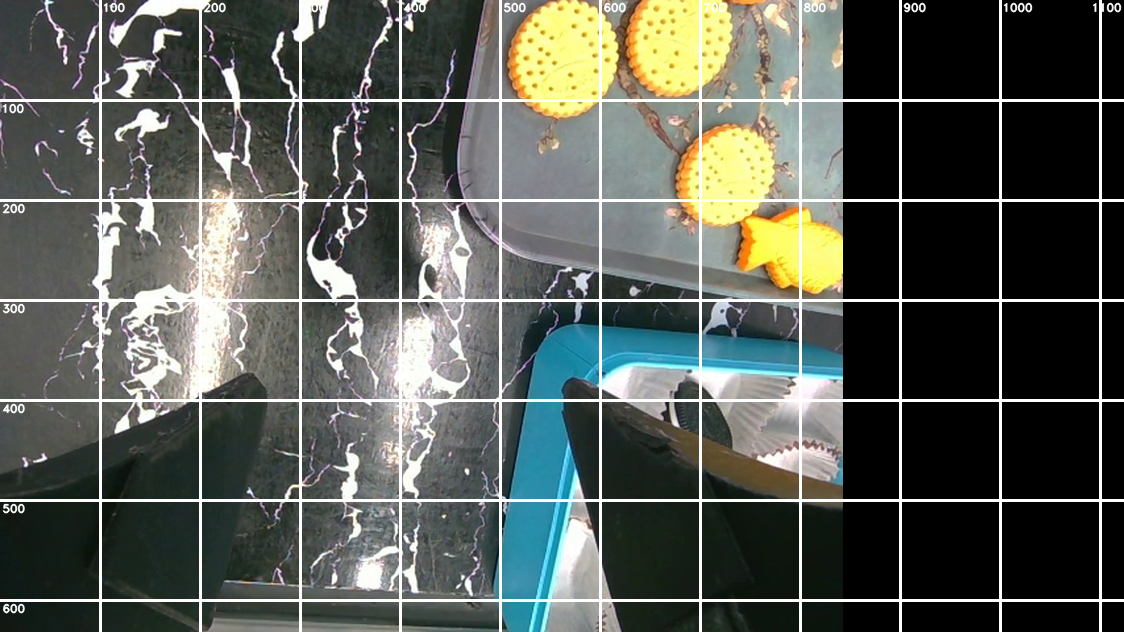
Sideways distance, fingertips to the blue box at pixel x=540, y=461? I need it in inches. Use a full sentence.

The horizontal offset in the image from the tool tip to the blue box at pixel x=540, y=461 is 2.4 inches right.

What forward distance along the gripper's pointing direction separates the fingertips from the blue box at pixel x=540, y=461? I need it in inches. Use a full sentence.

Along the gripper's pointing direction, the blue box at pixel x=540, y=461 lies ahead of the fingertips by 1.2 inches.

